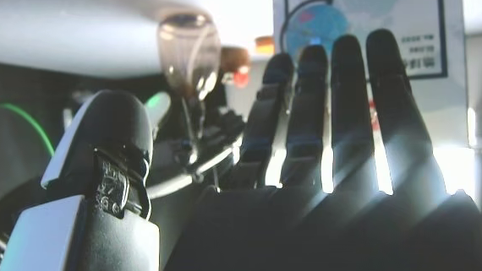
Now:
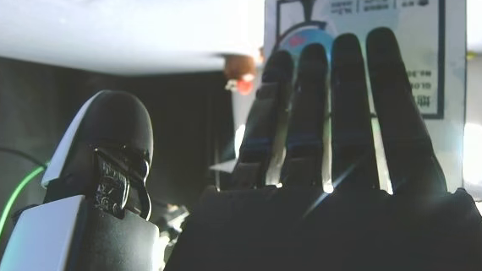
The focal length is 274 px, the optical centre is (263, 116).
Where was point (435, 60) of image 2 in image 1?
[436, 24]
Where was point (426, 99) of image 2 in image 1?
[431, 60]
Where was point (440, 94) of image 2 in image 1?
[443, 54]
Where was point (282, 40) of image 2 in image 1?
[291, 18]
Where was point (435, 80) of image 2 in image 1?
[437, 42]
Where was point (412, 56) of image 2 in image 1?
[415, 22]
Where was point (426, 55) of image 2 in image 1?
[428, 20]
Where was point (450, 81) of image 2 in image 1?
[451, 42]
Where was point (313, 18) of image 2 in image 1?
out of view
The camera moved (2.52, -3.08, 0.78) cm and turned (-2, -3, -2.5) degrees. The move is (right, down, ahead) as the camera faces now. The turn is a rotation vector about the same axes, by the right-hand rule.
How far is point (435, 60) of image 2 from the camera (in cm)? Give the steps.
Match in image 1: (436, 24)
Lens distortion: small
Corrected for the turn = (436, 24) rotated by (2, 3, 2.5) degrees = (463, 18)
Shift in y = 18 − 60 = -42 px
Pixels from centre = 18 − 116 = -98 px
Depth = (focal length × move down − pixels from centre × move ahead) ÷ shift = (274 × (-3.08) − (-98) × 0.78) ÷ (-42) = (-843.92 − (-76.44)) ÷ (-42) = -767.48 ÷ (-42) = 18.3 cm
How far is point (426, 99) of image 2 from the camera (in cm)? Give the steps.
Match in image 1: (431, 60)
Lens distortion: small
Corrected for the turn = (431, 60) rotated by (2, 3, 2.5) degrees = (455, 56)
Shift in y = 56 − 99 = -43 px
Pixels from centre = 56 − 116 = -60 px
Depth = (focal length × move down − pixels from centre × move ahead) ÷ shift = (274 × (-3.08) − (-60) × 0.78) ÷ (-43) = (-843.92 − (-46.8)) ÷ (-43) = -797.12 ÷ (-43) = 18.5 cm
